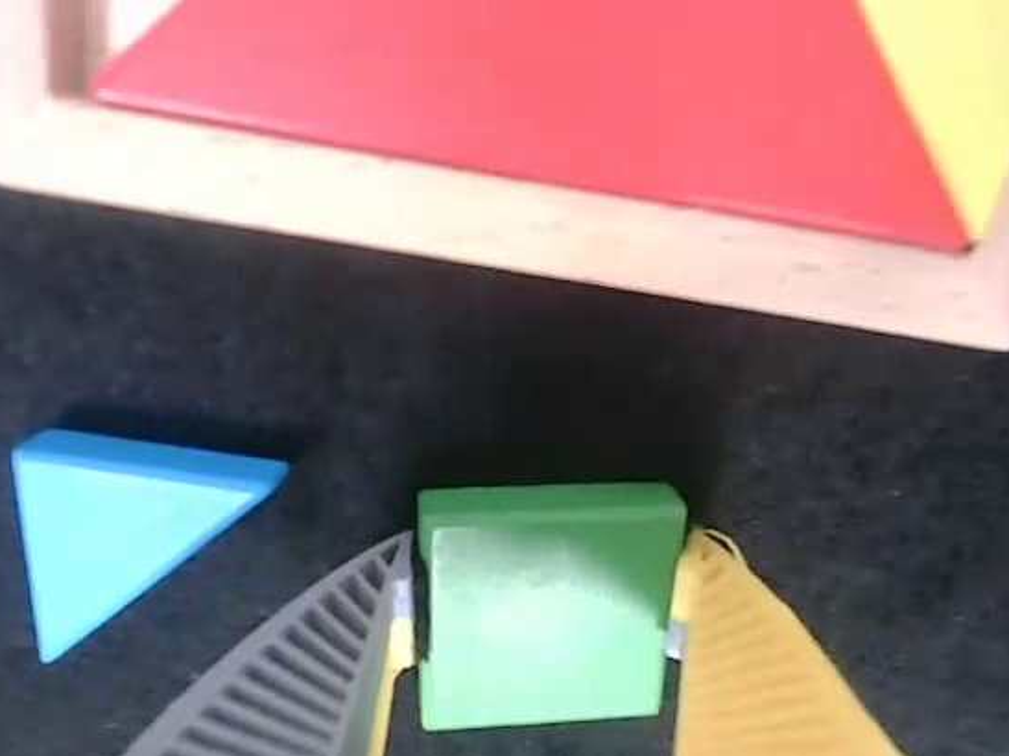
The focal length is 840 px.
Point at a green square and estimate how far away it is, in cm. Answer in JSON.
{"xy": [548, 607], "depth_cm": 11.5}
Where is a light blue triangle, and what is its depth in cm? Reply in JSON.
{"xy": [115, 524], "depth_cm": 10.9}
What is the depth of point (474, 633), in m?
0.12
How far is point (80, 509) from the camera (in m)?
0.11
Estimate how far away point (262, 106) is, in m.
0.09
